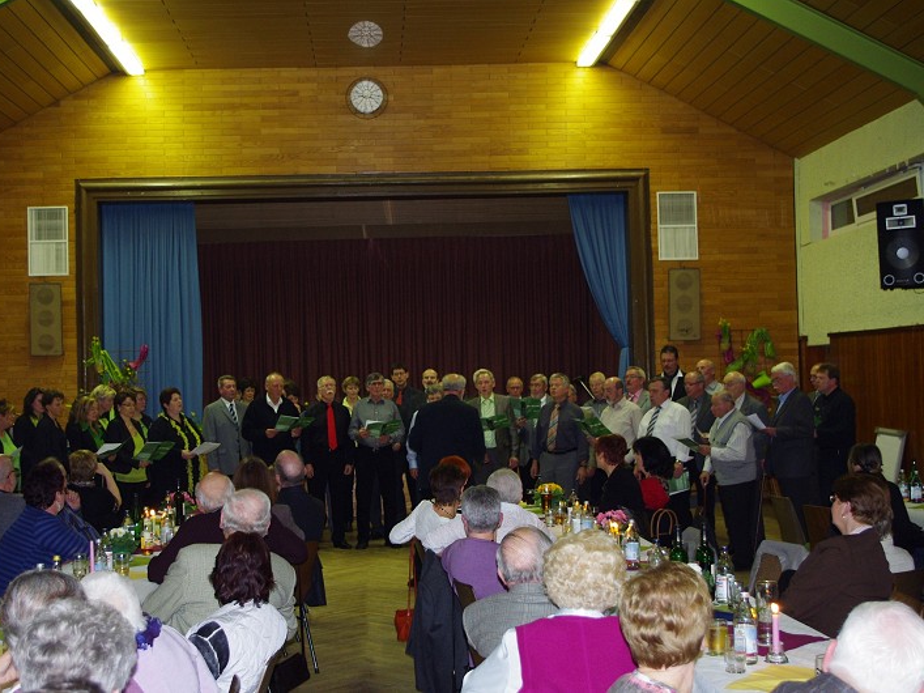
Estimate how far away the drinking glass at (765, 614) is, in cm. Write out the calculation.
Endpoints: (766, 579), (766, 649)
Physical size ≈ 24.6 cm
Size in pixels = 649 - 579 = 70 px
Focal length ≈ 1110 px
Distance = focal length × physical size / size in pixels = 1110 × 24.6 / 70 = 390.1 cm
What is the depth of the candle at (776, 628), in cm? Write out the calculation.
Endpoints: (776, 602), (776, 653)
Physical size ≈ 16.9 cm
Size in pixels = 653 - 602 = 51 px
Distance = focal length × physical size / size in pixels = 1110 × 16.9 / 51 = 367.8 cm
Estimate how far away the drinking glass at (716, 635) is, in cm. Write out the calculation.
Endpoints: (718, 618), (718, 656)
Physical size ≈ 12.9 cm
Size in pixels = 656 - 618 = 38 px
Distance = focal length × physical size / size in pixels = 1110 × 12.9 / 38 = 376.8 cm
